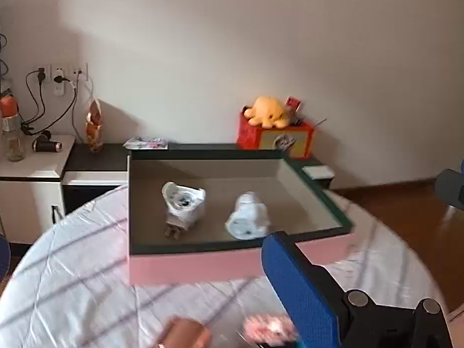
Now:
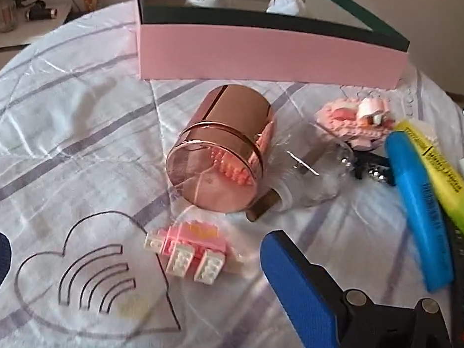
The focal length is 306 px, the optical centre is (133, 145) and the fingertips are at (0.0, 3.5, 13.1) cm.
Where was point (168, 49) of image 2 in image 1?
[148, 270]
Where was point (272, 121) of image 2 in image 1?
[207, 337]
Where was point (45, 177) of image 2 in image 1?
out of view
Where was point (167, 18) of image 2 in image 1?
[147, 251]
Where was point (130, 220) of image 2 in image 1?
out of view
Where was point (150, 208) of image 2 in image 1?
out of view
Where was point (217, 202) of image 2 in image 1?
out of view
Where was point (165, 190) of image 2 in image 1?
out of view
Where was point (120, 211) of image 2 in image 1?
out of view
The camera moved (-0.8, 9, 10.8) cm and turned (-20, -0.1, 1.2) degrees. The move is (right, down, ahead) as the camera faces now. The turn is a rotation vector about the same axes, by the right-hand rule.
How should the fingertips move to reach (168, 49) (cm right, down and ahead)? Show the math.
Match in image 1: (148, 270)
Lens distortion: too large to triangulate
Depth by eye ≈ 21.8 cm
Right of the camera ≈ 2.7 cm
Down from the camera ≈ -7.1 cm
Offset = (right, down, depth) - fingertips = (2.7, -7.1, 21.8) - (0.0, 3.5, 13.1) = (2.7, -10.6, 8.7) cm
Between the fingers? no
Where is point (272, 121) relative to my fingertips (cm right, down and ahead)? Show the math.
Match in image 1: (207, 337)
Lens distortion: too large to triangulate
Depth by eye ≈ 14.9 cm
Right of the camera ≈ 7.4 cm
Down from the camera ≈ -1.3 cm
Offset = (right, down, depth) - fingertips = (7.4, -1.3, 14.9) - (0.0, 3.5, 13.1) = (7.4, -4.8, 1.8) cm
Between the fingers? no
